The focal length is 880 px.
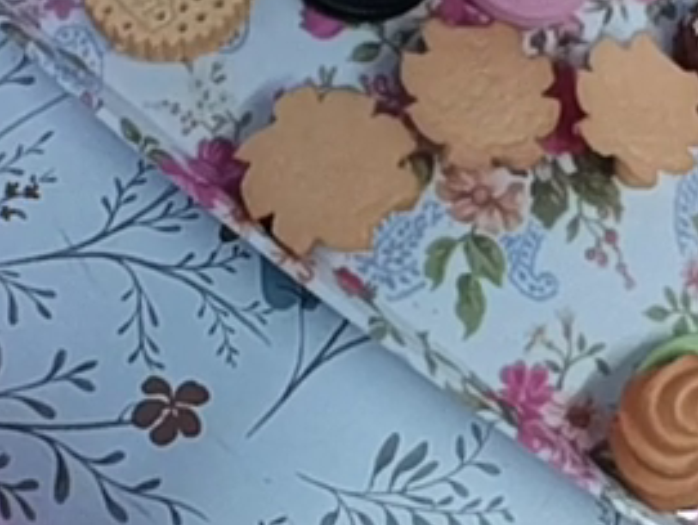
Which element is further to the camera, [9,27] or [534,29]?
[534,29]

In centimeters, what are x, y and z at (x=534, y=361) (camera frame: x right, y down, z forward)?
(4.8, 2.6, 22.6)

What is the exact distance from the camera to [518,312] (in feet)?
0.748

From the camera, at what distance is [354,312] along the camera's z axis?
0.687ft

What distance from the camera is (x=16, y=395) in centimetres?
21.3

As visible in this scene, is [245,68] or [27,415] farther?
[245,68]

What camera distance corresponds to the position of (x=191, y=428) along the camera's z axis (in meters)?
0.216

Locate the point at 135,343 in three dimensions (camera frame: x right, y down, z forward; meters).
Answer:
(-0.054, 0.021, 0.219)

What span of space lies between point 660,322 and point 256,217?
113mm

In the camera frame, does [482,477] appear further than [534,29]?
No

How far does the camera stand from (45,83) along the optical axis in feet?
0.750

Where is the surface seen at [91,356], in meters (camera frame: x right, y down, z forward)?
(-0.065, 0.024, 0.217)

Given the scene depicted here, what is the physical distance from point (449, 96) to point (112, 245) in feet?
0.312

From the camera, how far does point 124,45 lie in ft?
0.730

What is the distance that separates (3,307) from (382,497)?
0.108 metres

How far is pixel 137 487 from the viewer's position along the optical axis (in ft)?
0.695

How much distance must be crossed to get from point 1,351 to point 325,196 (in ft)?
0.304

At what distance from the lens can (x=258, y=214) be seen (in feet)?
0.698

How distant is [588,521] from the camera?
222 mm

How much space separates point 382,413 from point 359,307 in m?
0.030
